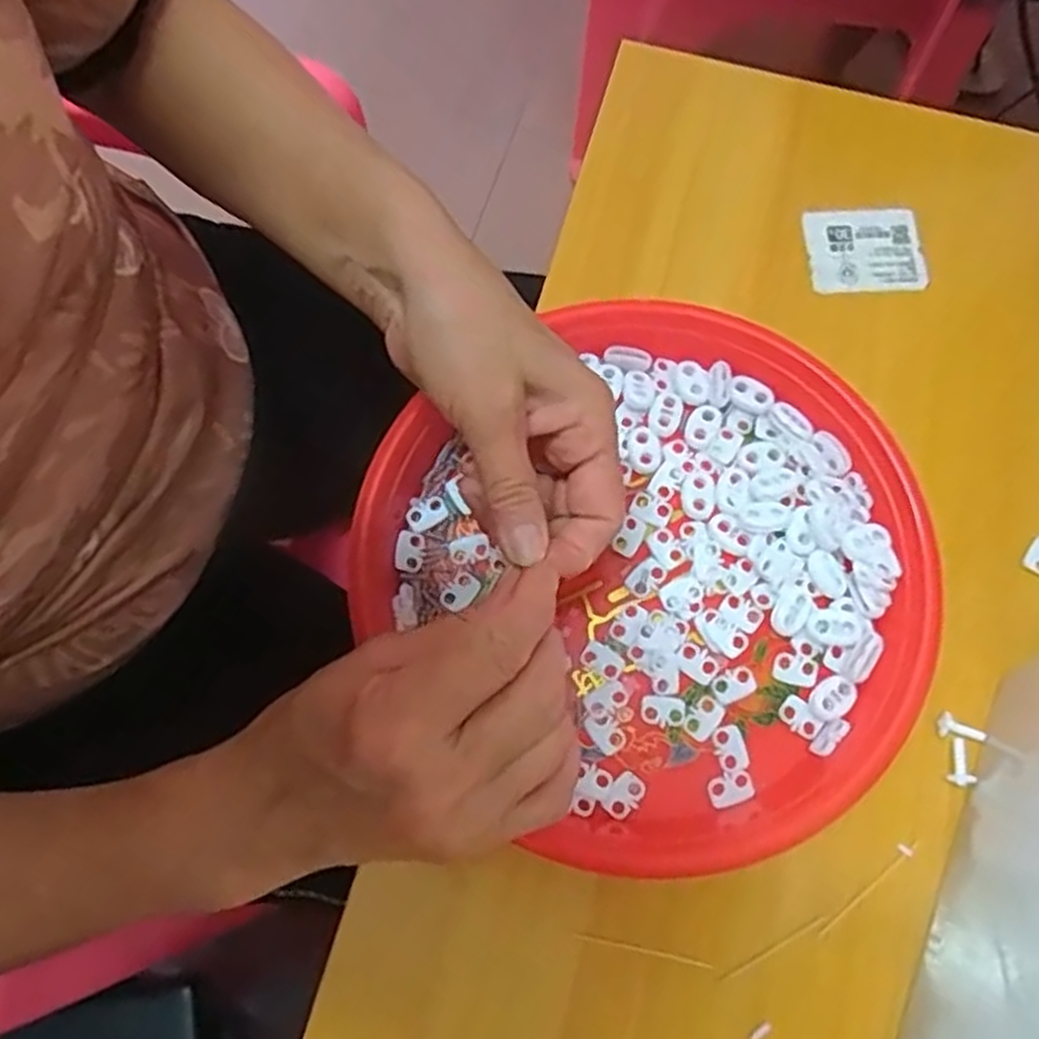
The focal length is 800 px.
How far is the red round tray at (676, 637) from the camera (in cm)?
34.9
